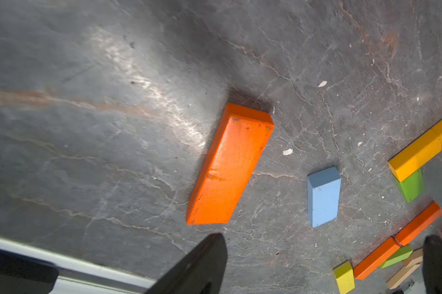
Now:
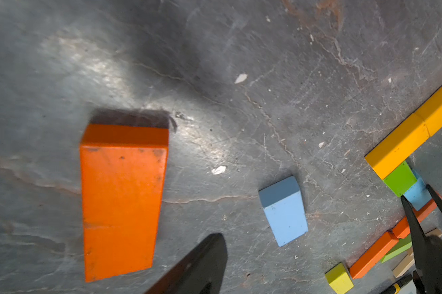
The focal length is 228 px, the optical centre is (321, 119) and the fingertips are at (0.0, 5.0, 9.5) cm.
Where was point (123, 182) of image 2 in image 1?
[240, 146]
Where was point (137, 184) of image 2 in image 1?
[248, 150]
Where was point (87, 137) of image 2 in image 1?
[228, 110]
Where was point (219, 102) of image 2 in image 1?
[305, 99]
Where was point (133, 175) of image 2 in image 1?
[248, 142]
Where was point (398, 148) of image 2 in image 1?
[417, 157]
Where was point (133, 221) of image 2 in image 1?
[233, 179]
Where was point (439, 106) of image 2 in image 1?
out of view
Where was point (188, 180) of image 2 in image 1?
[266, 156]
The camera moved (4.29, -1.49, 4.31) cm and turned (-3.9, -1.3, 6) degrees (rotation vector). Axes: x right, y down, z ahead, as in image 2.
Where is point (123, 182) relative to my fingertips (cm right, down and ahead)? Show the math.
Same point in image 1: (240, 146)
Lens distortion: small
Corrected for the turn = (240, 146) rotated by (3.9, 1.3, -6) degrees = (249, 138)
Disparity in x = 249 - 123 = 126 px
Pixels from centre = 249 - 321 = -72 px
Depth = (focal length * move right - pixels from centre * move ahead) / disparity = (228 * 4.29 - (-72) * 4.31) / 126 = (978.12 - (-310.32)) / 126 = 1288.44 / 126 = 10.2 cm
Right of the camera = (x - centre x) * depth / focal length = (123 - 321) * 10.2 / 228 = -8.9 cm
Down from the camera = (y - centre y) * depth / focal length = (182 - 119) * 10.2 / 228 = 2.8 cm
From the fingertips = (right, down, depth) - fingertips = (-8.9, 2.8, 10.2) - (0.0, 5.0, 9.5) = (-8.9, -2.2, 0.7) cm
Between the fingers? no
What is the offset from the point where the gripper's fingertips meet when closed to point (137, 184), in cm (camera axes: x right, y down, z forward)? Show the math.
Same point in image 1: (248, 150)
Lens distortion: small
Corrected for the turn = (248, 150) rotated by (3.9, 1.3, -6) degrees = (257, 141)
Disparity in x = 257 - 137 = 120 px
Pixels from centre = 257 - 321 = -64 px
Depth = (focal length * move right - pixels from centre * move ahead) / disparity = (228 * 4.29 - (-64) * 4.31) / 120 = (978.12 - (-275.84)) / 120 = 1253.96 / 120 = 10.4 cm
Right of the camera: about -8.4 cm
Down from the camera: about 2.8 cm
From the fingertips = (right, down, depth) - fingertips = (-8.4, 2.8, 10.4) - (0.0, 5.0, 9.5) = (-8.4, -2.2, 0.9) cm
Between the fingers? no
